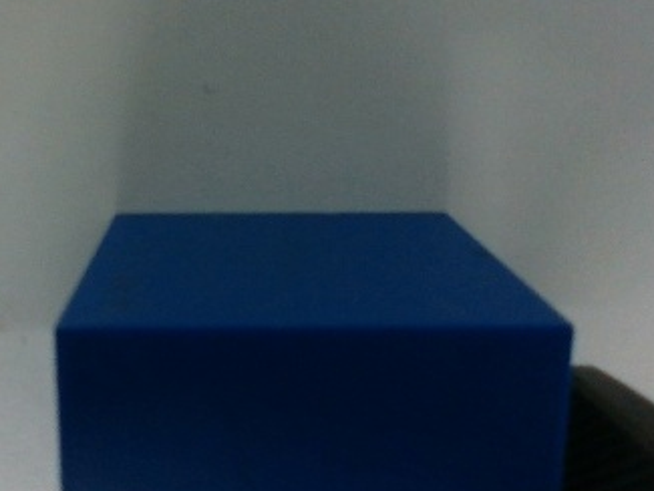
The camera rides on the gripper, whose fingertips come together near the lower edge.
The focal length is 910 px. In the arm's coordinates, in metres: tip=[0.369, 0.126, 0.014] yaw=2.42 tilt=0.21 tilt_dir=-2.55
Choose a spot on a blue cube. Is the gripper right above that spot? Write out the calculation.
Blue cube: pixel (312, 395)
Going straight down, the gripper lands at: (266, 481)
Offset right in the image ≈ 0.003 m
Offset up in the image ≈ 0.018 m
Image right, in the arm's axes = (cos(yaw), sin(yaw)) = (cos(2.42), sin(2.42)) = (-0.751, 0.661)
Image up, in the arm's axes = (-sin(yaw), cos(yaw)) = (-0.661, -0.751)
Move = offset right × image right + offset up × image up = 0.003 × (-0.751, 0.661) + 0.018 × (-0.661, -0.751) = (-0.014, -0.012) m
Target = tip + move = (0.369, 0.126) + (-0.014, -0.012) = (0.355, 0.114) m
Length of the move = √((-0.014)² + (-0.012)²) = 0.018 m
Lined up (within 0.02 m)? 0.018 < 0.02, so yes
